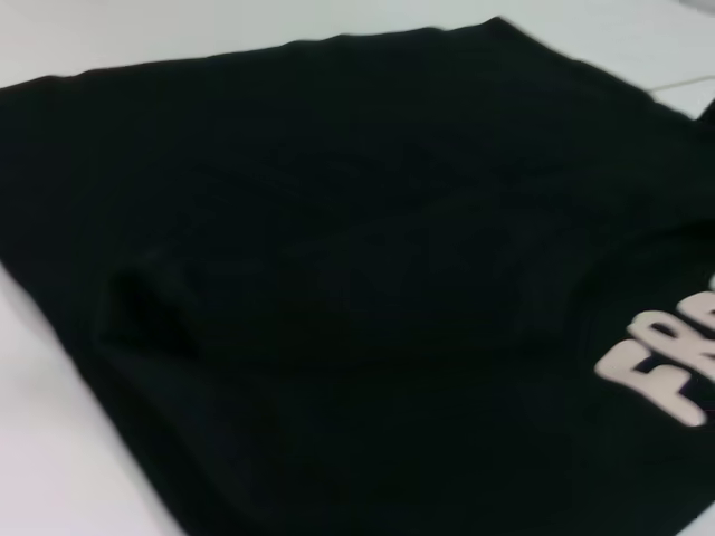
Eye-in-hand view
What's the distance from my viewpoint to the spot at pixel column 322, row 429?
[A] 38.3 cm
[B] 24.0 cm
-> [B] 24.0 cm
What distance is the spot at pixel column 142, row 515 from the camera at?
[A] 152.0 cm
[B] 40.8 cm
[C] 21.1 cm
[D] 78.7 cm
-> [C] 21.1 cm
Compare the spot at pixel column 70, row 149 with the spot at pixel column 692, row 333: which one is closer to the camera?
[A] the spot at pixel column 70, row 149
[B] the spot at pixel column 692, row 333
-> [B] the spot at pixel column 692, row 333
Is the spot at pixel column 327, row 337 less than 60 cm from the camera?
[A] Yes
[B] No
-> [A] Yes
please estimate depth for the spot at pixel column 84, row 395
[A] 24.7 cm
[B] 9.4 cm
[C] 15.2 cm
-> [A] 24.7 cm
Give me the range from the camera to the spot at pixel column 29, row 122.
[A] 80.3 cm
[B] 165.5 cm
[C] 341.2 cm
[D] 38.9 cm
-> [D] 38.9 cm
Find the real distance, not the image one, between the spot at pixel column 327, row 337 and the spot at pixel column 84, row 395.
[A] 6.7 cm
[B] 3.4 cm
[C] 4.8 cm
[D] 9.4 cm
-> [D] 9.4 cm
